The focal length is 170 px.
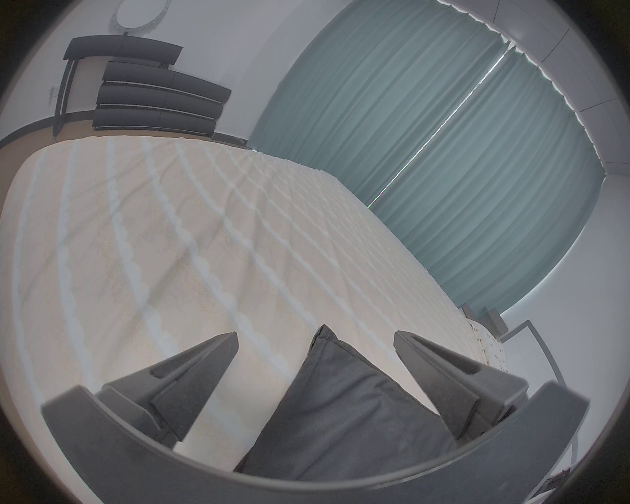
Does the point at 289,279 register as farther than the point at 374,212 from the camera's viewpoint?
No

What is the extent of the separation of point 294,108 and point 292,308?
201.9 cm

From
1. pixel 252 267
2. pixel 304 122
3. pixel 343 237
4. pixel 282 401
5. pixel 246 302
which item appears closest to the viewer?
pixel 282 401

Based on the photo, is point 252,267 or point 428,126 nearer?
point 252,267

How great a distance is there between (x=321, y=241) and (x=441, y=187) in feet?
4.355

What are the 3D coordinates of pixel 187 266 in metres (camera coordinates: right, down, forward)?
(-0.146, 0.016, 0.168)

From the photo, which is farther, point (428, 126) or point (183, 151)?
point (428, 126)

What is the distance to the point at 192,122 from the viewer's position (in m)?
1.123

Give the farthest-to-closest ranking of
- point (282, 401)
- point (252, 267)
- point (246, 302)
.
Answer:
point (252, 267)
point (246, 302)
point (282, 401)

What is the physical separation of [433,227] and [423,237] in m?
0.124

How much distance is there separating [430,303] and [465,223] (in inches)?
39.13

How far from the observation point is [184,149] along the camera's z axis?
29.5 centimetres

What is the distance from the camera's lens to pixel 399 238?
1399mm

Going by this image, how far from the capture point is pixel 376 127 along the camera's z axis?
3.954 ft

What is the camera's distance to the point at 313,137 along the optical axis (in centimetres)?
148.7

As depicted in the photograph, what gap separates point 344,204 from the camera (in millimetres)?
777

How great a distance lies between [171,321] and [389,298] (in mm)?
443

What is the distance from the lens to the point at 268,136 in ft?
5.599

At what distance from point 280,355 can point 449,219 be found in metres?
1.557

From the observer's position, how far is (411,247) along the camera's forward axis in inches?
53.92

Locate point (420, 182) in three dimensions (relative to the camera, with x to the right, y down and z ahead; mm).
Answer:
(862, -565, 1185)

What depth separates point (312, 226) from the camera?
42.5 centimetres

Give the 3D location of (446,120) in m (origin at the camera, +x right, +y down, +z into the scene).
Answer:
(1.052, -1.046, 0.920)
